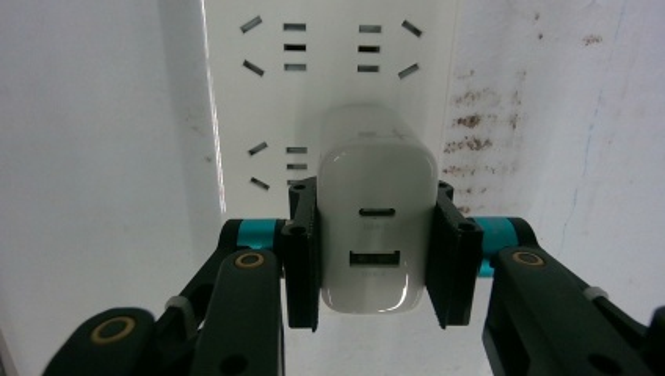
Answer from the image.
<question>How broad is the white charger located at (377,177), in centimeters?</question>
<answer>Close to 3cm.</answer>
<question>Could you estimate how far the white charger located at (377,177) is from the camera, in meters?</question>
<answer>Estimated at 0.08m.</answer>
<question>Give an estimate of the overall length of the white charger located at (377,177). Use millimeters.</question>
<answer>It measures roughly 69mm.</answer>
